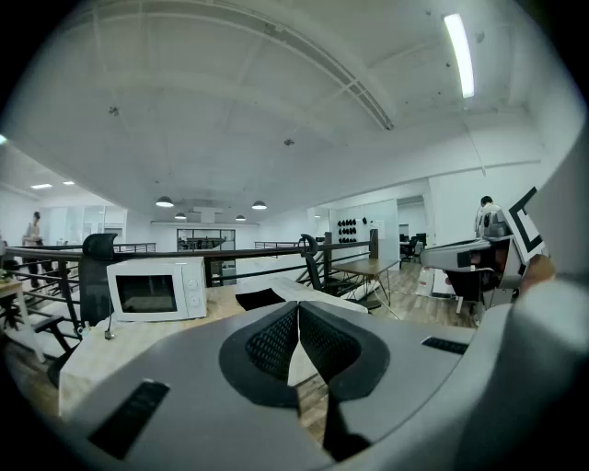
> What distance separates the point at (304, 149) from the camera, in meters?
3.27 m
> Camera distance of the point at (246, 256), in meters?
1.19 m
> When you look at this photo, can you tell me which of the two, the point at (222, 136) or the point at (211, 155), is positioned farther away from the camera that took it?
The point at (211, 155)
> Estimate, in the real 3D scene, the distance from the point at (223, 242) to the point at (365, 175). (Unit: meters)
6.74 m
